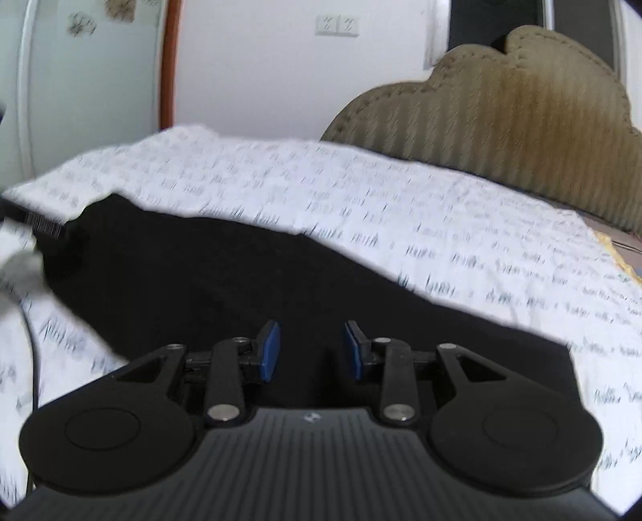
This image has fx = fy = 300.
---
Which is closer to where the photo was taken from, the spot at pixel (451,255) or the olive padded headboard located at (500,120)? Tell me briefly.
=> The spot at pixel (451,255) is in front.
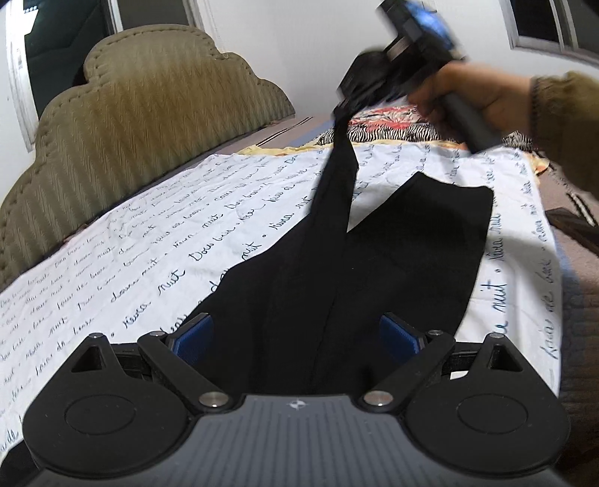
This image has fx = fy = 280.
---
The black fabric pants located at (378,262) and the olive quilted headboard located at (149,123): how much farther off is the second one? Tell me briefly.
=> Just about 790 mm.
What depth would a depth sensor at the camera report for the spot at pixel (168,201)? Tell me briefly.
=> Around 589 mm.
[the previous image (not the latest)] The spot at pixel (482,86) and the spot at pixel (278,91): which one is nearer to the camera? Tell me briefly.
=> The spot at pixel (482,86).
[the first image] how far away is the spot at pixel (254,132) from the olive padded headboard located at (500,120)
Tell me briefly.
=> About 1035 mm apart.
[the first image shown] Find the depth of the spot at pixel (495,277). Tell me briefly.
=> About 325 mm.
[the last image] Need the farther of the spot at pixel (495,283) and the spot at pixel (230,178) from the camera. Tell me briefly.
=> I think the spot at pixel (230,178).
